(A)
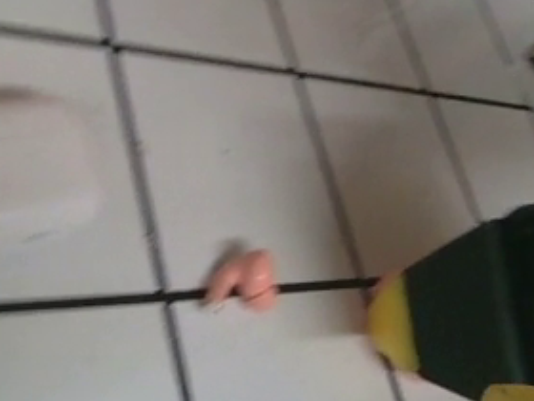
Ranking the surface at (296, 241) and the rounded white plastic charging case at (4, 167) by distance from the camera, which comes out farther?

The surface at (296, 241) is deeper.

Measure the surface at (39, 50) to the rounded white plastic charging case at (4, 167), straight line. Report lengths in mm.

Somewhere around 63 mm.

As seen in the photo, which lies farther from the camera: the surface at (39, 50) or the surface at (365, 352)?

the surface at (365, 352)

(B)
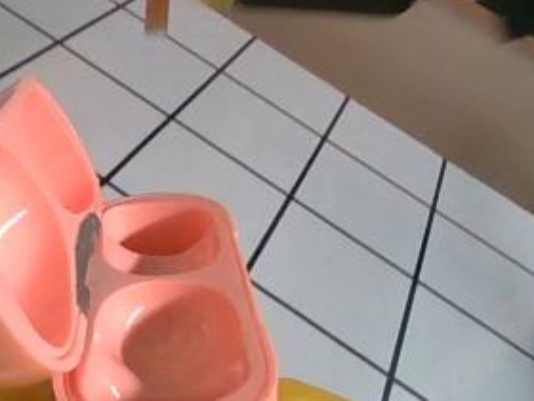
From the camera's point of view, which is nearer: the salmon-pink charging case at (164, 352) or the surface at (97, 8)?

Should be the salmon-pink charging case at (164, 352).

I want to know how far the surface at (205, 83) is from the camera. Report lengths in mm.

It's roughly 590 mm from the lens.

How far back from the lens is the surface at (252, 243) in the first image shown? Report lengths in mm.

Close to 293 mm.

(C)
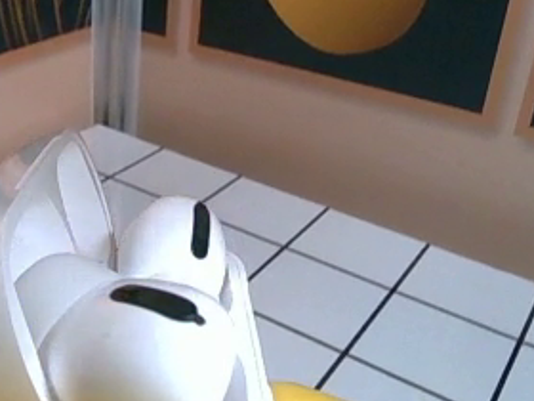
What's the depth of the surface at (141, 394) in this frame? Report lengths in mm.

I'd estimate 61 mm.

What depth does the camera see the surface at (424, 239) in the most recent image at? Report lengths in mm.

798 mm, roughly.

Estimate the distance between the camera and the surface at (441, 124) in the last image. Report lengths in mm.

Looks like 748 mm.

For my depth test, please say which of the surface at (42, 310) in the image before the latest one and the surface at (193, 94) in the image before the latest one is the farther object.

The surface at (193, 94) in the image before the latest one is the farther one.

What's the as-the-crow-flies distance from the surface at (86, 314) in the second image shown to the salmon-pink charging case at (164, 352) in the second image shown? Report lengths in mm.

Approximately 9 mm.

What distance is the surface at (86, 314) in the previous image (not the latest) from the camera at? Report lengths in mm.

Roughly 79 mm.

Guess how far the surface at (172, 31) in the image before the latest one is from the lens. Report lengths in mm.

That's 624 mm.

